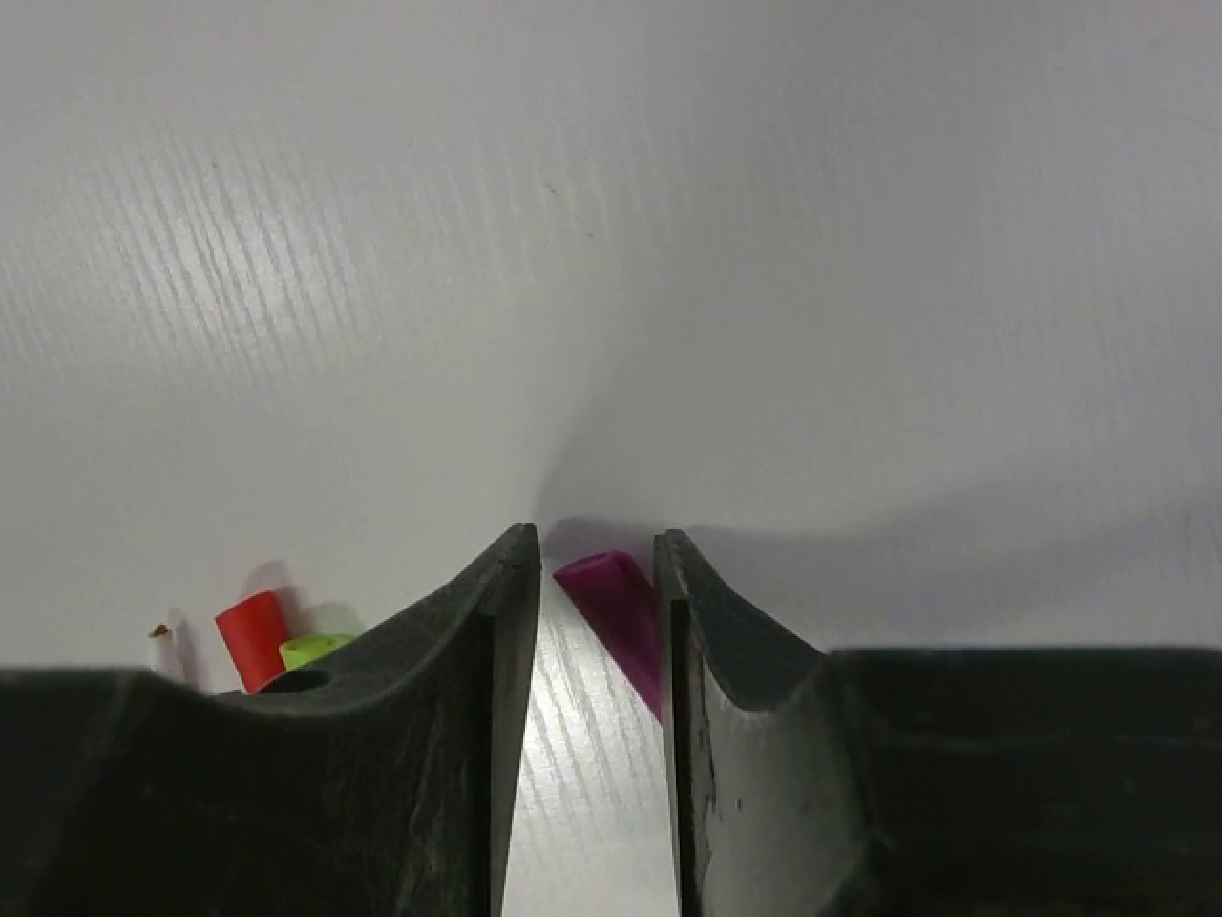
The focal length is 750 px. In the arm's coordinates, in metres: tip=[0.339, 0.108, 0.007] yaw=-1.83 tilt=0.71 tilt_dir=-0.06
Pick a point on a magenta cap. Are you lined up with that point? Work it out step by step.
Magenta cap: at (608, 587)
Spot straight below the gripper: (610, 536)
Gap right in the picture ≈ 0.000 m
Gap up in the picture ≈ -0.009 m
Picture right, in the arm's axes = (cos(yaw), sin(yaw)) = (cos(-1.83), sin(-1.83)) = (-0.256, -0.967)
Picture up, in the arm's axes = (-sin(yaw), cos(yaw)) = (0.967, -0.256)
Move = gap right × picture right + gap up × picture up = 0.000 × (-0.256, -0.967) + (-0.009) × (0.967, -0.256) = (-0.009, 0.002) m
Goal = tip + move = (0.339, 0.108) + (-0.009, 0.002) = (0.330, 0.110) m
Length of the move = √((-0.009)² + 0.002²) = 0.009 m
Lined up (within 0.02 m)? 0.009 < 0.02, so yes
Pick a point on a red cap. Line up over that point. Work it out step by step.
Red cap: at (252, 625)
Spot straight below the gripper: (610, 536)
Gap right in the picture ≈ -0.074 m
Gap up in the picture ≈ -0.021 m
Picture right, in the arm's axes = (cos(yaw), sin(yaw)) = (cos(-1.83), sin(-1.83)) = (-0.256, -0.967)
Picture up, in the arm's axes = (-sin(yaw), cos(yaw)) = (0.967, -0.256)
Move = gap right × picture right + gap up × picture up = -0.074 × (-0.256, -0.967) + (-0.021) × (0.967, -0.256) = (-0.001, 0.077) m
Goal = tip + move = (0.339, 0.108) + (-0.001, 0.077) = (0.338, 0.185) m
Length of the move = √((-0.001)² + 0.077²) = 0.077 m
Lined up before moving (within 0.02 m)? 0.077 ≥ 0.02, so no
